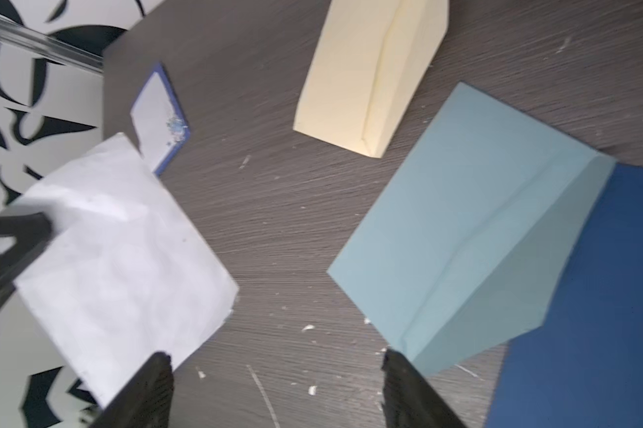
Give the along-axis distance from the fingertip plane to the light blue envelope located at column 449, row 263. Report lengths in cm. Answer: Approximately 16.5 centimeters.
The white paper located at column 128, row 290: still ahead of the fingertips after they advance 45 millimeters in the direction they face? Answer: Yep
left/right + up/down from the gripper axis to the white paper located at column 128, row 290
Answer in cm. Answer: It's 8.6 centimeters to the left and 4.3 centimeters down.
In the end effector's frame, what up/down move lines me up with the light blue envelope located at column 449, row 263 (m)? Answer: It's 0.102 meters down.
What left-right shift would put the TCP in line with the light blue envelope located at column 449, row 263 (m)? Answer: Estimate: 0.143 meters to the right.
